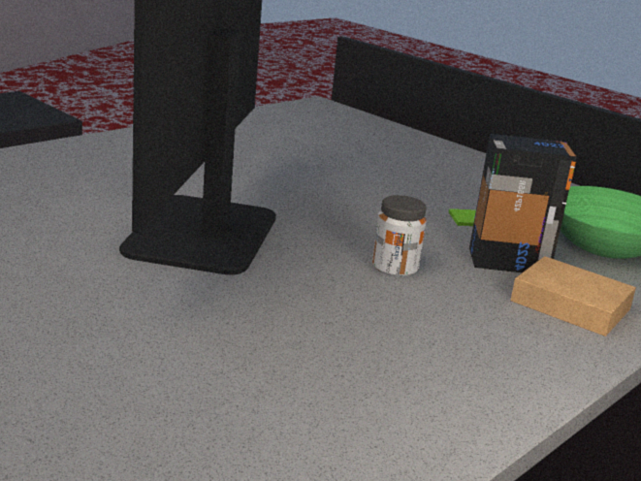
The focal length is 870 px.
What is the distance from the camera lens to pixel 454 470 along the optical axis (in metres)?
0.780

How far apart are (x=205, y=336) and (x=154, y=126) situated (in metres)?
0.234

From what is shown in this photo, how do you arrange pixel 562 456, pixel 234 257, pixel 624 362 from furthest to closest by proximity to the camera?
pixel 562 456 → pixel 234 257 → pixel 624 362

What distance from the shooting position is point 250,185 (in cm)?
138.9

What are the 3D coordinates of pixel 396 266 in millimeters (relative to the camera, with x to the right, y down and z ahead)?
(98, 33, 1122)

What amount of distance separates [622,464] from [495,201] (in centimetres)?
81.2

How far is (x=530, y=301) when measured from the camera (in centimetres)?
108.4

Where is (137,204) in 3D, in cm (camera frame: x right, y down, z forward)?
(-19.0, -3.8, 89.8)

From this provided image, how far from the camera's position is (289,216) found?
1.286m

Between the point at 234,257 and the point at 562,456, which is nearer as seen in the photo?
the point at 234,257

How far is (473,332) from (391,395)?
18.1 centimetres

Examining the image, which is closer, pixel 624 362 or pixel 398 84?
pixel 624 362

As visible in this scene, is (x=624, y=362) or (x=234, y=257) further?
(x=234, y=257)

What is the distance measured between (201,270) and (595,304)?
0.486 metres

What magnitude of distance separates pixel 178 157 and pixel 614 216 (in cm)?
71.3

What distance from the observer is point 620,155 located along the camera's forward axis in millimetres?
1541

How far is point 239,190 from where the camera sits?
1.365 m

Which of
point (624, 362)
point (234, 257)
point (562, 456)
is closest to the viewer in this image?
point (624, 362)

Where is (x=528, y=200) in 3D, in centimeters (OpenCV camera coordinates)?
(27.5, -5.3, 114.0)

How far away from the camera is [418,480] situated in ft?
2.504

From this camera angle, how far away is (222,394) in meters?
0.855

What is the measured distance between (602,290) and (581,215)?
0.294 meters

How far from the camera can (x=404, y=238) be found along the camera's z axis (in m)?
1.106
